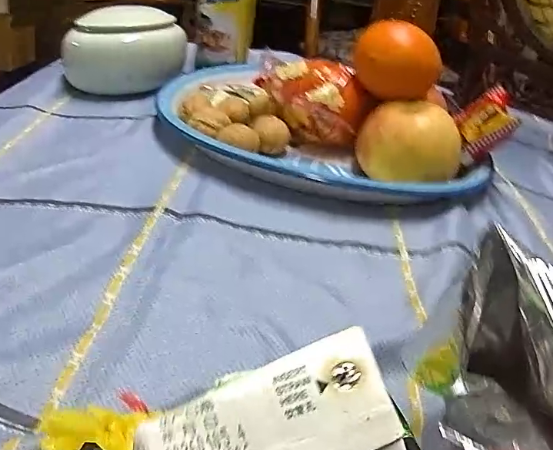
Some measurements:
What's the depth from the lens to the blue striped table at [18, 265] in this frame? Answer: 9.1 in
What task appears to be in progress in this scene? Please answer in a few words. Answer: Moving a drink carton
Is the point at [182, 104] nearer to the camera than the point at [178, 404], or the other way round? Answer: the point at [178, 404]
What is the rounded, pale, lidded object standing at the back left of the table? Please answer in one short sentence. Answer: It is a pale lidded jar with a glossy finish.
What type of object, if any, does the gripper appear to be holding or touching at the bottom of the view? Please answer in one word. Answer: Carton
